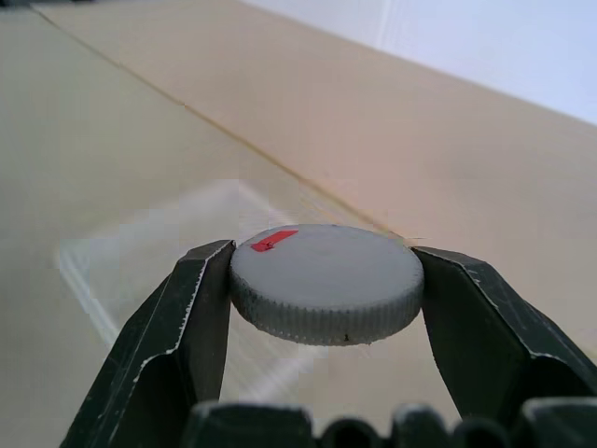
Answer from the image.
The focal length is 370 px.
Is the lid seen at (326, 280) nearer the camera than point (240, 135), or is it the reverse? The lid seen at (326, 280) is nearer the lens.
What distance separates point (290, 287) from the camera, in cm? Roughly 8.1 centimetres from the viewpoint.
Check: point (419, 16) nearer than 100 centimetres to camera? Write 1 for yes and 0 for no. 1
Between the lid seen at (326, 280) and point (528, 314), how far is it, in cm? ~3.9 centimetres
